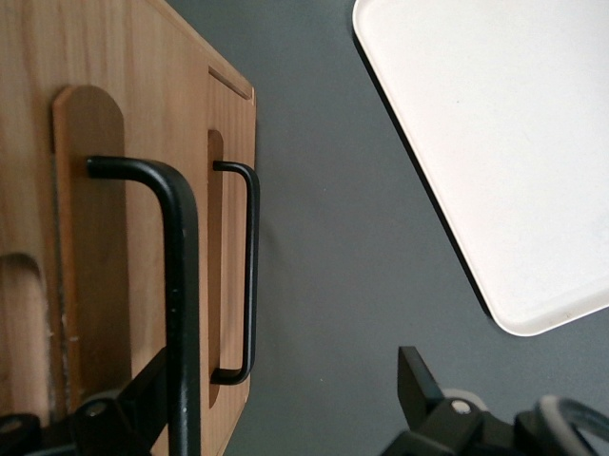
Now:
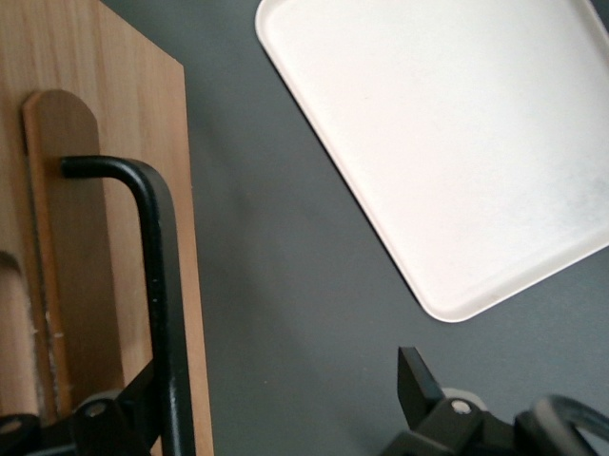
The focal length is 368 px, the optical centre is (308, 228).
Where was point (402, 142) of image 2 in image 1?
[489, 149]
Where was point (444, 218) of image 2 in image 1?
[524, 230]
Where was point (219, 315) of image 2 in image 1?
[280, 310]
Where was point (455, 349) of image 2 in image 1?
[519, 363]
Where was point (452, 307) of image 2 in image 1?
[522, 320]
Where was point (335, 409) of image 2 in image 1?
[389, 413]
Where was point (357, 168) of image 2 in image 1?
[440, 172]
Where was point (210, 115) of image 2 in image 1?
[292, 105]
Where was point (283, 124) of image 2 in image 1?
[367, 121]
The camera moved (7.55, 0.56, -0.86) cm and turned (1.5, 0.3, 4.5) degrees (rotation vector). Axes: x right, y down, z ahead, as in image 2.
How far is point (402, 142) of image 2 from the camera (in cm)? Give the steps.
Same point in image 1: (489, 149)
Lens distortion: small
Without the rotation = (489, 149) rotated by (-1.5, -0.3, -4.5) degrees = (479, 145)
Disparity in x = 479 - 402 = 77 px
Pixels from centre = 479 - 308 = 171 px
Depth = (focal length * move right - pixels from centre * move ahead) / disparity = (368 * 7.55 - 171 * (-0.86)) / 77 = (2778.4 - (-147.06)) / 77 = 2925.46 / 77 = 38.0 cm
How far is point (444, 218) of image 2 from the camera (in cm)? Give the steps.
Same point in image 1: (524, 230)
Lens distortion: small
Without the rotation = (524, 230) rotated by (-1.5, -0.3, -4.5) degrees = (521, 223)
Disparity in x = 521 - 444 = 77 px
Pixels from centre = 521 - 308 = 213 px
Depth = (focal length * move right - pixels from centre * move ahead) / disparity = (368 * 7.55 - 213 * (-0.86)) / 77 = (2778.4 - (-183.18)) / 77 = 2961.58 / 77 = 38.5 cm
